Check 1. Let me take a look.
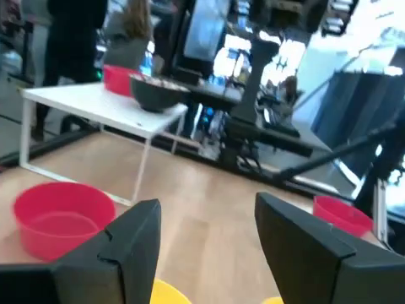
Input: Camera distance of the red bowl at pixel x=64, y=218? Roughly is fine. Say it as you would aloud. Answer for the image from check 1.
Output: thirty-six centimetres
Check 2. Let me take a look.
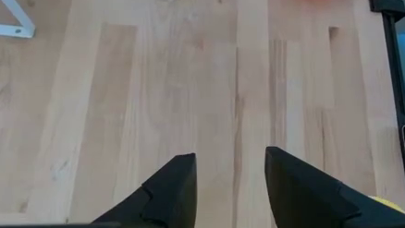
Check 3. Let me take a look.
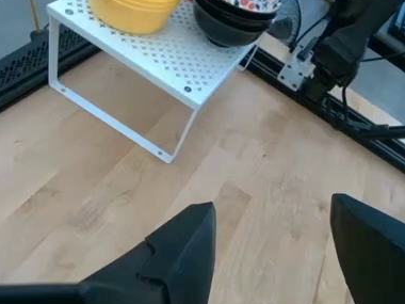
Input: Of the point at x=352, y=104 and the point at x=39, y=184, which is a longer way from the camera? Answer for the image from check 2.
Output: the point at x=352, y=104
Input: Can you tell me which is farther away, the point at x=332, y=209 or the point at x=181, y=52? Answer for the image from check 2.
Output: the point at x=181, y=52
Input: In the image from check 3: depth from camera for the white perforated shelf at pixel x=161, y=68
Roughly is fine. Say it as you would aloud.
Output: forty-three centimetres
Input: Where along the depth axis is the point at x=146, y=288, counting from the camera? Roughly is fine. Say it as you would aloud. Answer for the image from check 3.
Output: six centimetres
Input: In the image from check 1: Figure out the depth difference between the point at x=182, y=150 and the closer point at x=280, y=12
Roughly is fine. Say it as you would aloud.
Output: thirty-two centimetres
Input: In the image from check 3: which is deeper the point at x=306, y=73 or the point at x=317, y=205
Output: the point at x=306, y=73
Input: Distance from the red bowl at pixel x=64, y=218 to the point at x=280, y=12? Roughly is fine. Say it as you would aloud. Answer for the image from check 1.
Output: forty-five centimetres
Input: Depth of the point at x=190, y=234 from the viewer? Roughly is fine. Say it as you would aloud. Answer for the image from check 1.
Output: forty-three centimetres
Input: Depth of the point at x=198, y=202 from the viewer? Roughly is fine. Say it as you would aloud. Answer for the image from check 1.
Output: fifty-three centimetres
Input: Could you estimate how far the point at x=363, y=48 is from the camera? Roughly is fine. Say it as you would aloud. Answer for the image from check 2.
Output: forty-four centimetres
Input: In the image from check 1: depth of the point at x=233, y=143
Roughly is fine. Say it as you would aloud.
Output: seventy-six centimetres
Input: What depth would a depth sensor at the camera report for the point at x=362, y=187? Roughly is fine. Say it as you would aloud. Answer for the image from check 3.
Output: sixty-three centimetres
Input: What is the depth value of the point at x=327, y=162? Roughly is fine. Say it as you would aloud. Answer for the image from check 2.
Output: thirty-nine centimetres
